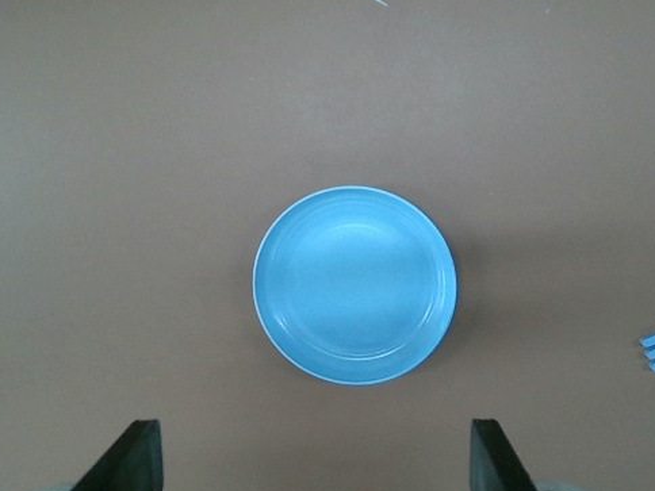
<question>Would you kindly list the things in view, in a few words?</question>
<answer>Plate, gripper fingers, blue pronged item, plain surface</answer>
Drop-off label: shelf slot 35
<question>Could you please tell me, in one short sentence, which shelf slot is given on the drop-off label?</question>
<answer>The drop-off label gives shelf slot 35.</answer>
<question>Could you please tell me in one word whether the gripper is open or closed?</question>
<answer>Open</answer>
<question>How far away does the point at (x=115, y=353) sit from the point where this was shot?</question>
<answer>0.578 m</answer>
<question>Looking at this photo, what's the depth of the blue plate at (x=355, y=287)?</question>
<answer>0.526 m</answer>
<question>What's the z-distance of the point at (x=209, y=84) from the camera?</question>
<answer>0.520 m</answer>
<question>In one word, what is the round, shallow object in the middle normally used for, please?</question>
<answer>Eating</answer>
